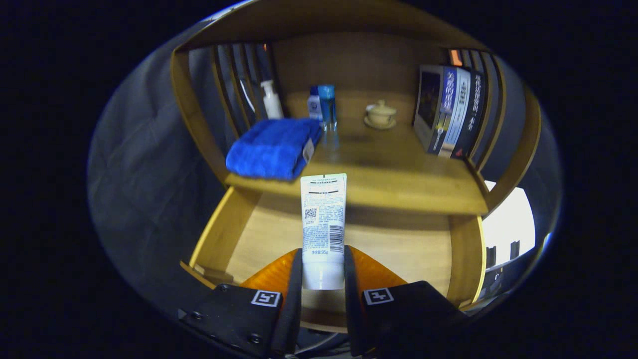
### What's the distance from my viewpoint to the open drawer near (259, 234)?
32.0 centimeters

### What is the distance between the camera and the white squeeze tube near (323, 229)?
13.2 centimeters

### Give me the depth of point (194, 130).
21.1 centimeters

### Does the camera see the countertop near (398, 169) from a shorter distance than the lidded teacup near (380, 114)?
yes

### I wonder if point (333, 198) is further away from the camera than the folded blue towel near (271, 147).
no

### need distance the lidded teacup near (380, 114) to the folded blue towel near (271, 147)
28.2 centimeters

